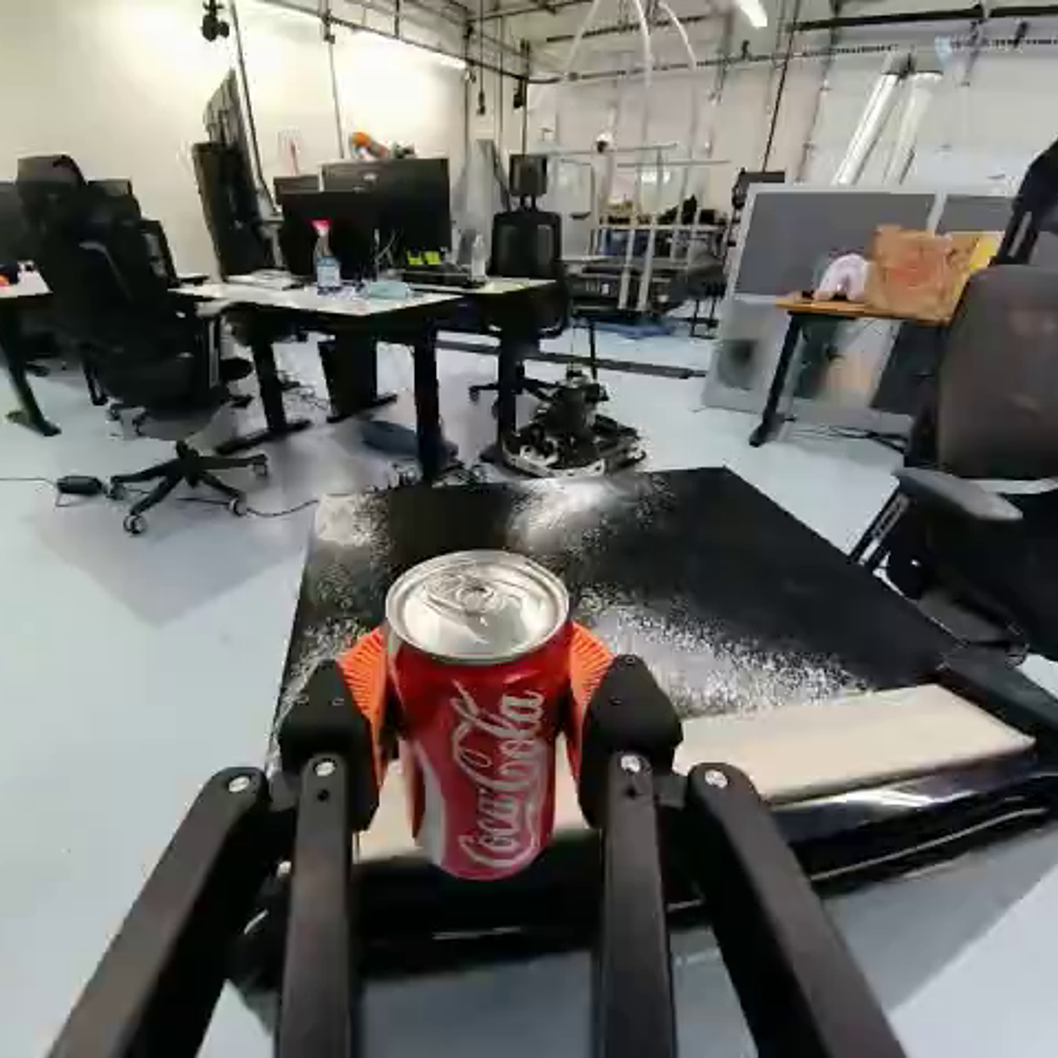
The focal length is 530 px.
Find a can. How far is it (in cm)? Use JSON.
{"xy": [474, 618], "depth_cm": 15.8}
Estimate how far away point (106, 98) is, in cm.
454.3
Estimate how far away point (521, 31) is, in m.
6.165
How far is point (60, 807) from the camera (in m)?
1.090
